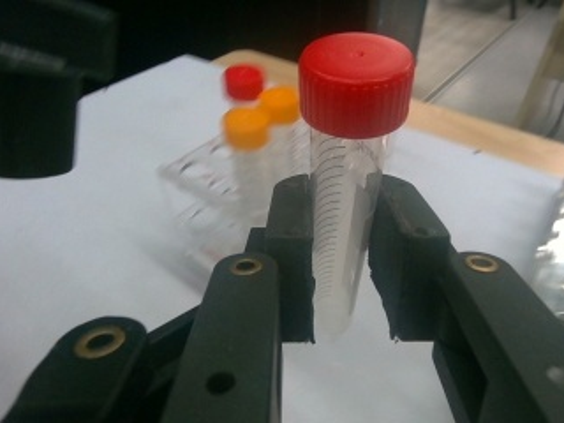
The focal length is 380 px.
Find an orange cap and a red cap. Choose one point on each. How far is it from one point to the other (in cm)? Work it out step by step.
Orange cap: at (244, 120), depth ~ 16.6 cm
Red cap: at (356, 66), depth ~ 6.2 cm
Offset in the image plane ~ 4.0 cm
Depth offset = 16.6 - 6.2 = 10.4 cm
Distance = sqrt(offset in the image plane**2 + depth offset**2) = sqrt(4.0**2 + 10.4**2) = 11.1 cm
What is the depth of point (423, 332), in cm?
8.2
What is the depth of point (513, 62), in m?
2.278
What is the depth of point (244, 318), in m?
0.059
